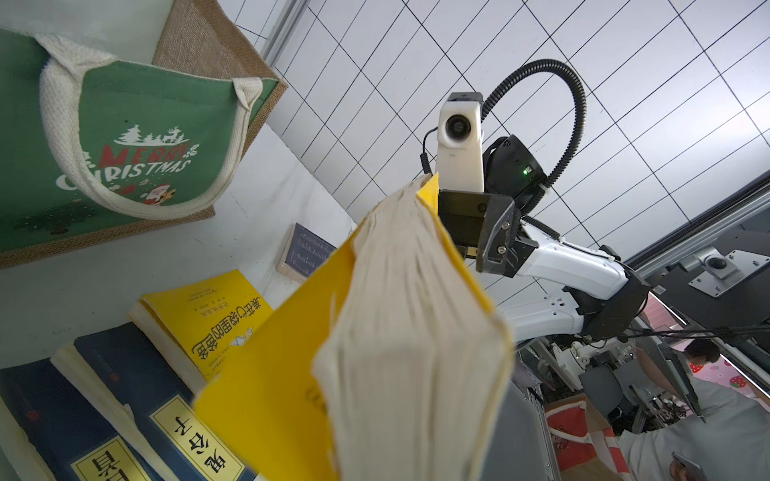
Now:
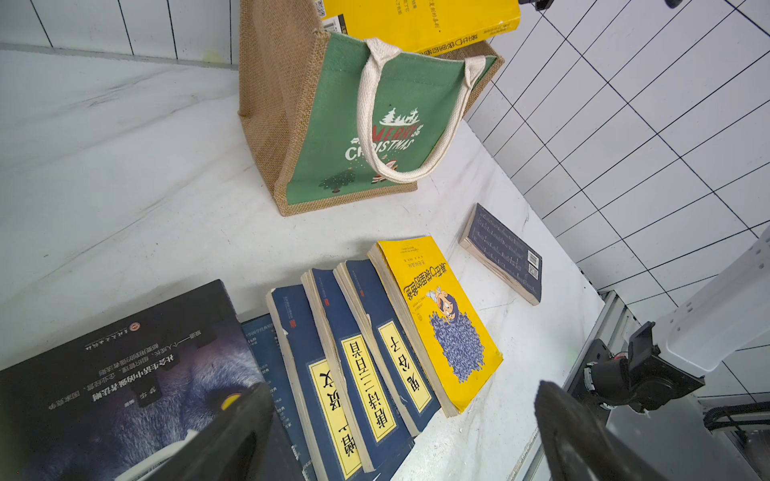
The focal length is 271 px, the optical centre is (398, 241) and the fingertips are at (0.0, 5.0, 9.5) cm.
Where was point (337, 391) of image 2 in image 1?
out of view
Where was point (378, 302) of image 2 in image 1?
[148, 379]
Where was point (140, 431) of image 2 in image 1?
out of view
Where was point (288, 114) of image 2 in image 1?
out of view
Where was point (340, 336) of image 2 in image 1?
[69, 457]
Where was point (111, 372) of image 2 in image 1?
out of view
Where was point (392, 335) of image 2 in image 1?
[178, 414]
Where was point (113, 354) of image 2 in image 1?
out of view
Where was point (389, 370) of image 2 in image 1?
[170, 466]
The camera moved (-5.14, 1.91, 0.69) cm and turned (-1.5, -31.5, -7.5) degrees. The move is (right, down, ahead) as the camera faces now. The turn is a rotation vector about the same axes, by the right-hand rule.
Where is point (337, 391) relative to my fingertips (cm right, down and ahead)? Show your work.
Match in image 1: out of view, so can't triangulate
Depth by eye: about 25.1 cm
Right of the camera: about -5.6 cm
Down from the camera: about 13.1 cm
From the fingertips = (right, down, depth) - fingertips = (-5.6, 13.1, 25.1) - (0.0, 5.0, 9.5) = (-5.6, 8.1, 15.6) cm
If I closed now, would that point be between the fingertips? no
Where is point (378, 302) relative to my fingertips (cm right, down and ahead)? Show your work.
Match in image 1: (148, 379)
Lens distortion: small
With the camera's turn undone = (148, 379) rotated by (1.5, 31.5, 7.5) degrees = (335, 319)
Parallax in x = 335 - 378 = -43 px
Pixels from centre = 335 - 398 = -63 px
Depth = (focal length * move right - pixels from centre * move ahead) / parallax = (271 * (-5.14) - (-63) * 0.69) / (-43) = (-1392.94 - (-43.47)) / (-43) = -1349.47 / (-43) = 31.4 cm
Right of the camera: about -2.3 cm
Down from the camera: about 6.6 cm
From the fingertips = (right, down, depth) - fingertips = (-2.3, 6.6, 31.4) - (0.0, 5.0, 9.5) = (-2.3, 1.6, 21.9) cm
If I closed now, would that point be between the fingertips? no
